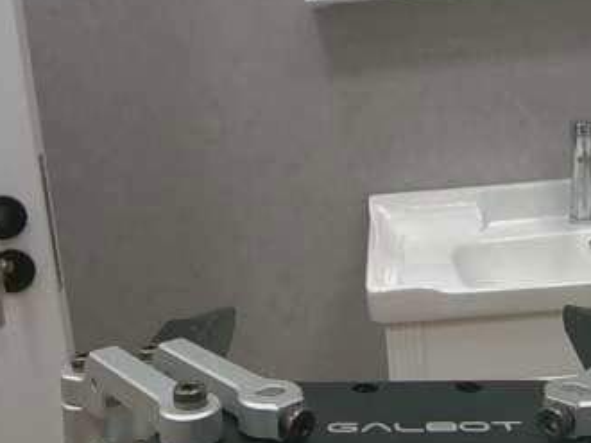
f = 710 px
Query: Has pixel [219, 126] got more than 60 centimeters of space between it and the camera? Reply YES or NO.
Result: YES
Query: How far from the camera would you say pixel [267, 22] is, in centimeters? Round it. Leave out the unit.
Result: 131
Query: Guess how far pixel [24, 92] is from the lens. [centimeters] Round it. Leave out the unit.
Result: 80
Query: Compared with pixel [153, 162], is pixel [398, 278] farther from the camera? Reply YES or NO.
Result: NO
Query: So is pixel [525, 63] further from the camera than 200 centimeters, would you say? Reply YES or NO.
Result: NO
Query: In this picture, how far from the camera is pixel [33, 67], in centimeters? Round it. Leave out the unit.
Result: 130
